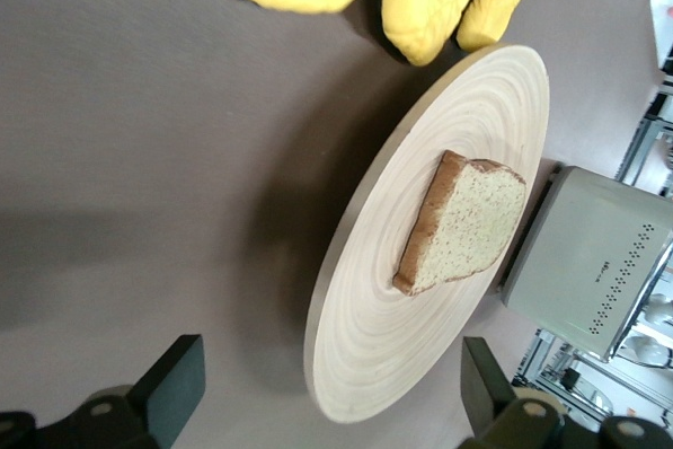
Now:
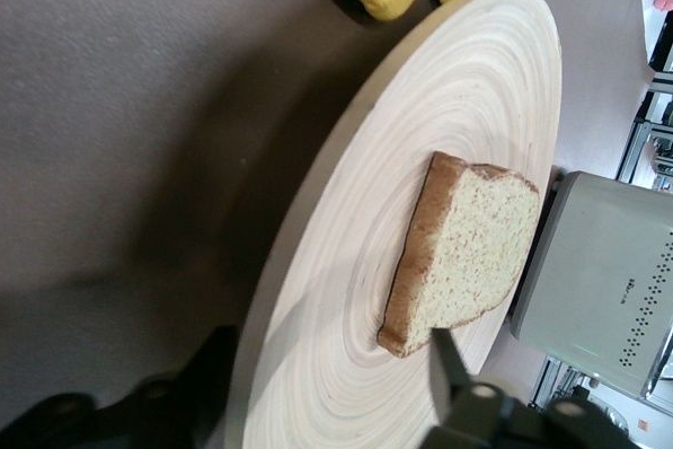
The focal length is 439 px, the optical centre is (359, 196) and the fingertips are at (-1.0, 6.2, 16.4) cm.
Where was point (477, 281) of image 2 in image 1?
[470, 247]
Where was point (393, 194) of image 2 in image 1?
[414, 178]
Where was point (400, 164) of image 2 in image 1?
[421, 158]
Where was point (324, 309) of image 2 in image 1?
[362, 254]
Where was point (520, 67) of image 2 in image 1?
[515, 91]
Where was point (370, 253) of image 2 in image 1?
[394, 218]
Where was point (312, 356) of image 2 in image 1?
[351, 286]
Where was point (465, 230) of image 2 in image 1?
[463, 208]
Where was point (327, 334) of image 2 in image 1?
[361, 272]
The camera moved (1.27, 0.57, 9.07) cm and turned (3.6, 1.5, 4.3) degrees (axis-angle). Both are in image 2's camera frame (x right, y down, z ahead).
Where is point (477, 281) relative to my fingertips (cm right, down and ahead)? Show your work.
In image 1: (470, 247)
Lens distortion: small
With the camera's turn undone = (470, 247) rotated by (-3.6, -1.5, -4.3) degrees = (463, 267)
Shift in x = 463 − 477 = -14 px
Pixels from centre = 463 − 359 = 104 px
Depth = (focal length × move right − pixels from centre × move ahead) ÷ shift = (439 × 1.27 − 104 × 9.07) ÷ (-14) = (557.53 − 943.28) ÷ (-14) = -385.75 ÷ (-14) = 27.6 cm
Right of the camera = (x − centre x) × depth ÷ focal length = (477 − 359) × 27.6 ÷ 439 = 7.4 cm
Down from the camera = (y − centre y) × depth ÷ focal length = (281 − 196) × 27.6 ÷ 439 = 5.3 cm
From the fingertips = (right, down, depth) − fingertips = (7.4, 5.3, 27.6) − (-1.0, 6.2, 16.4) = (8.4, -0.9, 11.2) cm
Is that point where the fingertips would close? no
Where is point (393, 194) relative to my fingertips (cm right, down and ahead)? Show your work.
In image 1: (414, 178)
Lens distortion: small
With the camera's turn undone = (414, 178) rotated by (-3.6, -1.5, -4.3) degrees = (402, 202)
Shift in x = 402 − 393 = 9 px, too small to triangulate
Depth by eye ≈ 20.3 cm
Right of the camera = (x − centre x) × depth ÷ focal length = (393 − 359) × 20.3 ÷ 439 = 1.6 cm
Down from the camera = (y − centre y) × depth ÷ focal length = (194 − 196) × 20.3 ÷ 439 = -0.1 cm
From the fingertips = (right, down, depth) − fingertips = (1.6, -0.1, 20.3) − (-1.0, 6.2, 16.4) = (2.6, -6.3, 3.9) cm
Is that point where the fingertips would close? no
